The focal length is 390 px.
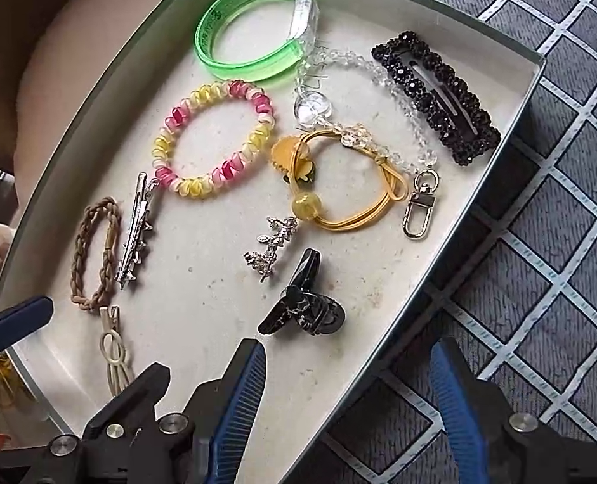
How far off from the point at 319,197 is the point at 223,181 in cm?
5.2

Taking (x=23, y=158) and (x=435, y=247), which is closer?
(x=435, y=247)

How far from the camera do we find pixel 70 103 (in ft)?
1.409

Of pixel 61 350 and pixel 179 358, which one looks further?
pixel 61 350

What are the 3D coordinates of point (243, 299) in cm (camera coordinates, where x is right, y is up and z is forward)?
(-2.7, -2.8, 18.8)

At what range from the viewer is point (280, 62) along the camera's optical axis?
0.634 feet

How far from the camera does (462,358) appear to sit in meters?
0.099

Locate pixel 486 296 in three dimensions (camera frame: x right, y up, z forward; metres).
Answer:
(0.085, -0.025, 0.161)

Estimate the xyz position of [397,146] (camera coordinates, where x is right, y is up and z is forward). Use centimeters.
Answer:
(4.7, 4.6, 17.9)

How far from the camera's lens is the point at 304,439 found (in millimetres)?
171

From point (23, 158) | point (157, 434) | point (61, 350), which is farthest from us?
point (23, 158)

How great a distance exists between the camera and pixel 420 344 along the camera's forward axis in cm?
16.7

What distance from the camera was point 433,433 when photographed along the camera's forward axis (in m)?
0.158

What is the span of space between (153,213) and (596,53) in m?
0.276

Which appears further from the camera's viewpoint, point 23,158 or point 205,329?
point 23,158

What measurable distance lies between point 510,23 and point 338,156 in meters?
0.134

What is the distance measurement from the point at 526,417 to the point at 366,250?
0.114m

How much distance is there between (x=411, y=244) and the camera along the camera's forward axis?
172 mm

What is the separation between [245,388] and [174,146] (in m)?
0.157

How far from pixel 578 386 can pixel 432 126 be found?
0.476 ft

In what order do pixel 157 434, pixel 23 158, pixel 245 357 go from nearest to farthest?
pixel 157 434, pixel 245 357, pixel 23 158

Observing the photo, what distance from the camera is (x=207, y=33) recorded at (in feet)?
0.698

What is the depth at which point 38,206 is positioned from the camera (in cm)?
20.7
